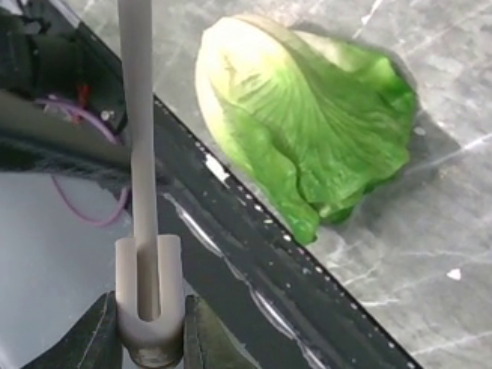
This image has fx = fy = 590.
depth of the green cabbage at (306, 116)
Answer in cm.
39.5 cm
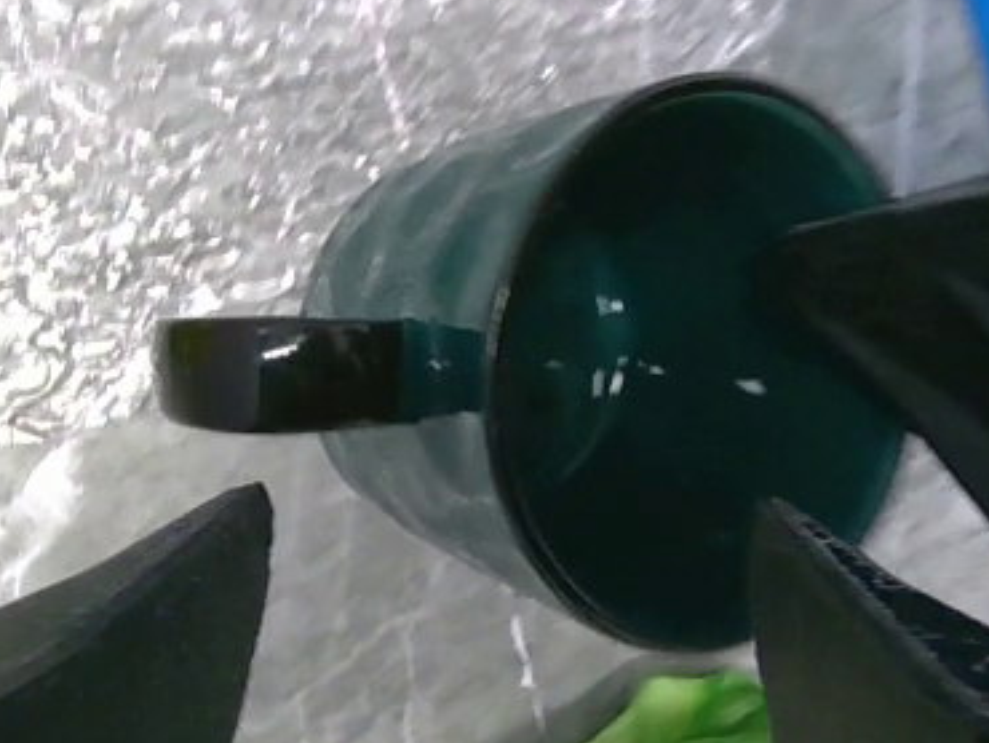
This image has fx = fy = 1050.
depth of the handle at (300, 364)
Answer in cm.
13.8 cm
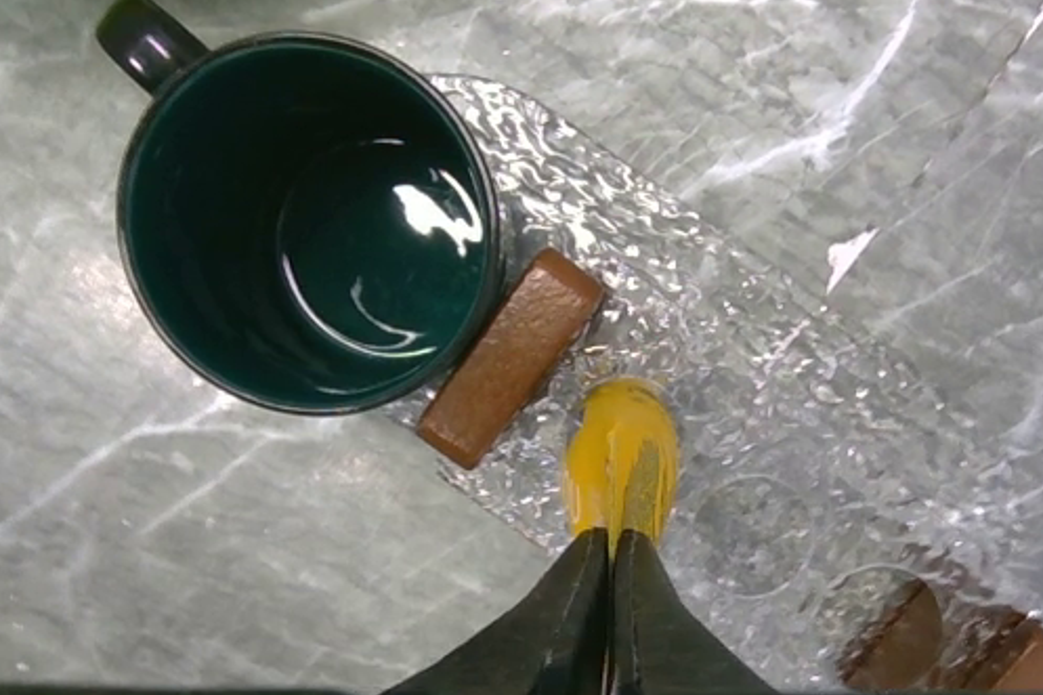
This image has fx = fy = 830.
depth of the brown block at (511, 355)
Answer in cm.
20.7 cm
